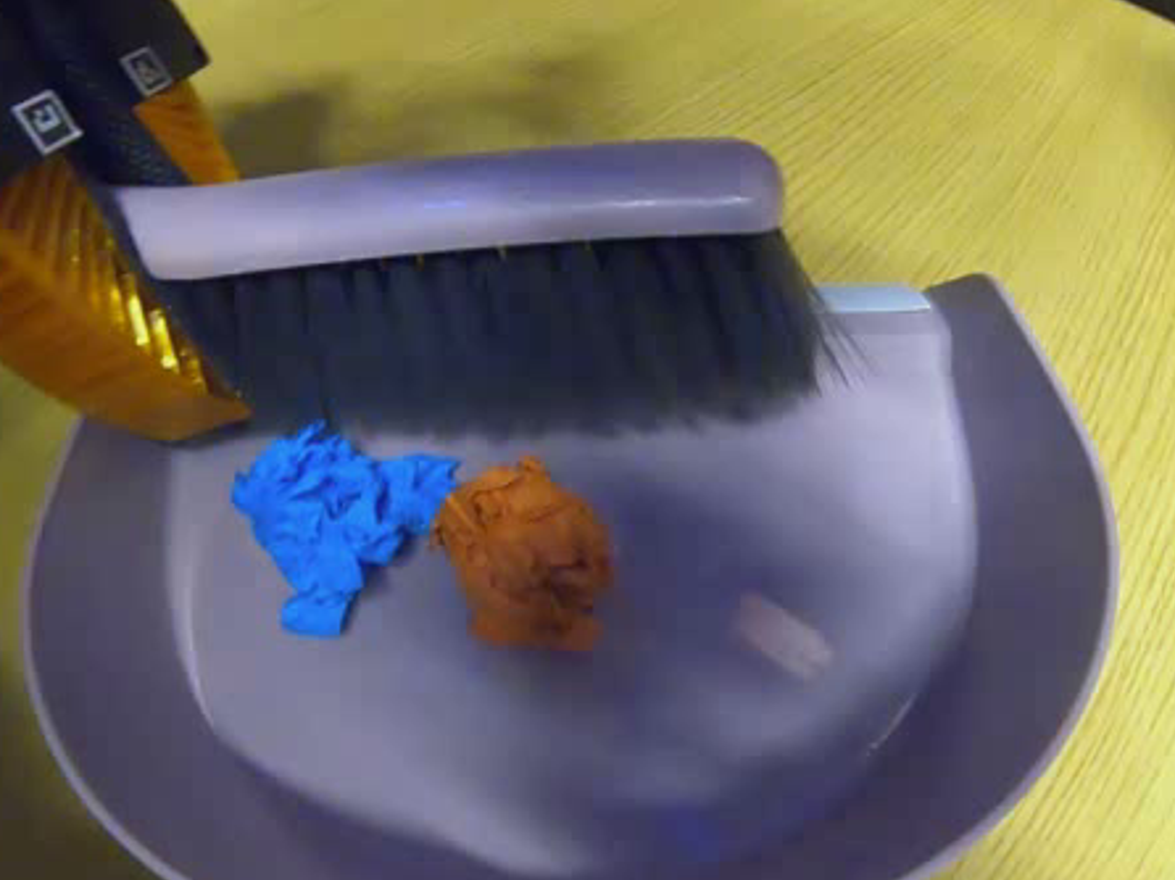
**Could you tell me the width of the orange scrap at (525, 551)? Report lengths in centimetres. Leave out the unit.**
3.2

**How far does the camera sit from the blue scrap at (327, 520)? Report lengths in centimetres. Leave out the unit.**
17.1

**i need the depth for the dustpan
Report lengths in centimetres. Leave out the unit.**
15.7

